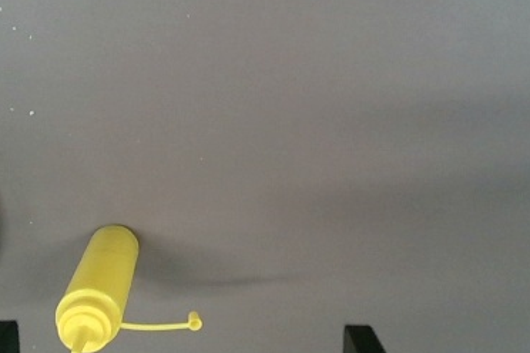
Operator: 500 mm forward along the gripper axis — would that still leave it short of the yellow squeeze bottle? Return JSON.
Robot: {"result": false}
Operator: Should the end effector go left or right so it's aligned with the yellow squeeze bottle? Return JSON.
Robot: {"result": "left"}
